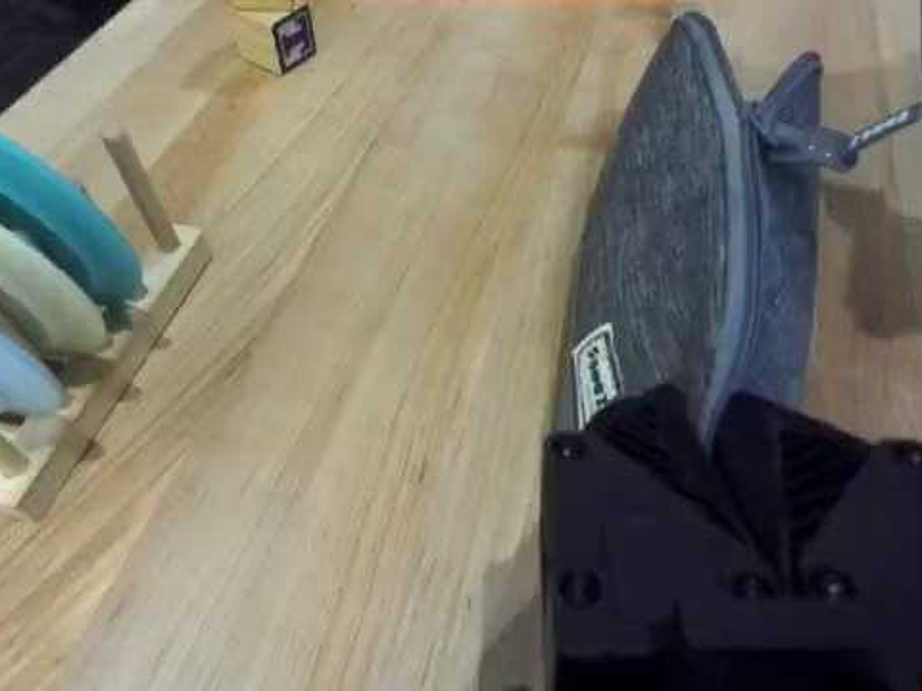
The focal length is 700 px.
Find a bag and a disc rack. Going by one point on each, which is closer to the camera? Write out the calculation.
Bag: pixel (705, 250), depth ≈ 22.1 cm
Disc rack: pixel (162, 308), depth ≈ 27.7 cm
Depths: 22.1 < 27.7
Closer: bag
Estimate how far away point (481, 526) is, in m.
0.24
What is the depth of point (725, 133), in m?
0.23
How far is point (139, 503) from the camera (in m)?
0.24
